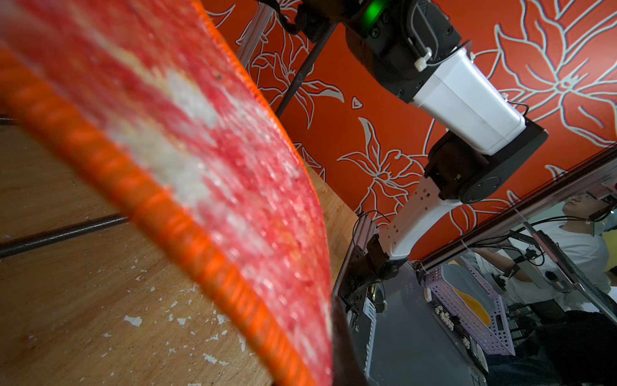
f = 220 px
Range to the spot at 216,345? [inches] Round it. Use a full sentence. The camera's distance to the spot at 216,345 comes out to 12 inches.
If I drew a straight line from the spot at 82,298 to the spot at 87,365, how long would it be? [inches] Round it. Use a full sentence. The Euclidean distance from the spot at 82,298 to the spot at 87,365 measures 3 inches.
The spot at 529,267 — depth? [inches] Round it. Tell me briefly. The spot at 529,267 sits 26 inches from the camera.
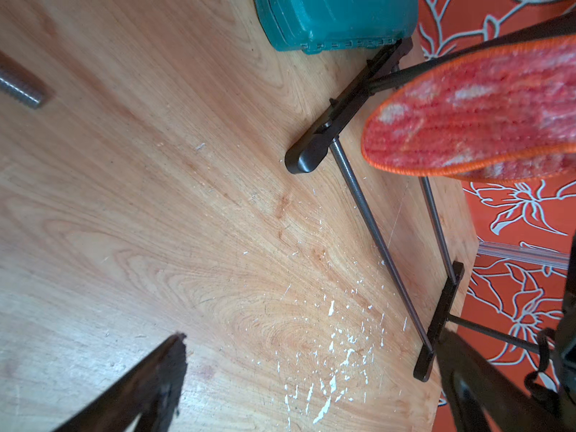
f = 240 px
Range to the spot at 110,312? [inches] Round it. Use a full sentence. The camera's distance to the spot at 110,312 comes out to 7 inches.
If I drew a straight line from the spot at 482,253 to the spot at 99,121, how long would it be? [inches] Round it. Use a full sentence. The Euclidean distance from the spot at 482,253 to the spot at 99,121 measures 44 inches.
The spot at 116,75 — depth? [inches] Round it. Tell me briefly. The spot at 116,75 sits 7 inches from the camera.
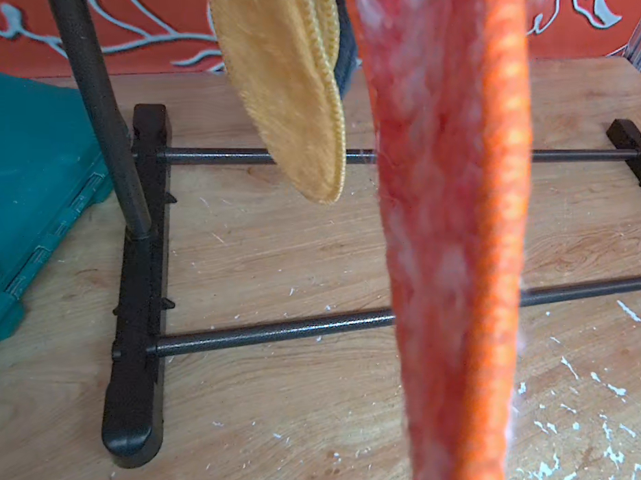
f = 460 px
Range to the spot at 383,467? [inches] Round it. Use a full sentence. The camera's distance to the spot at 383,467 comes out to 12 inches.
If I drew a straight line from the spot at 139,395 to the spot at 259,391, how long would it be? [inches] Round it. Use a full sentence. The Euclidean distance from the spot at 139,395 to the spot at 259,391 measures 3 inches.
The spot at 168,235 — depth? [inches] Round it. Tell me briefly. The spot at 168,235 sits 17 inches from the camera.
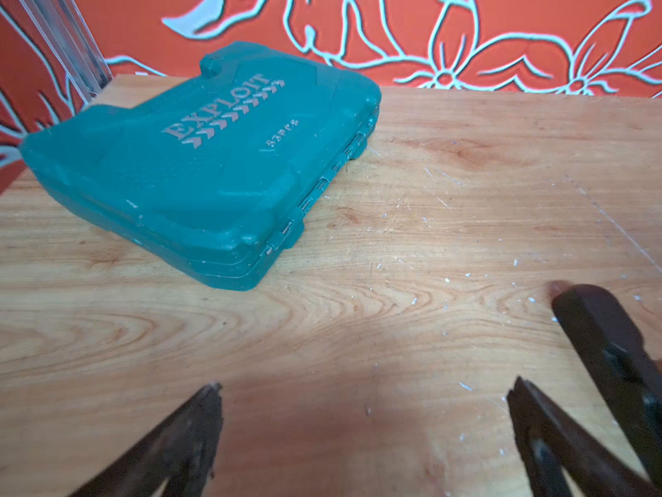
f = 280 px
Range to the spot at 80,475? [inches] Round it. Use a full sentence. The camera's distance to the spot at 80,475 comes out to 6 inches.
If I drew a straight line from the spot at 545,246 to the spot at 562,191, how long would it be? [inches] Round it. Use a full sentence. The Euclidean distance from the spot at 545,246 to the spot at 562,191 measures 4 inches.
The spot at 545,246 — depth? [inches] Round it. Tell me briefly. The spot at 545,246 sits 9 inches from the camera.
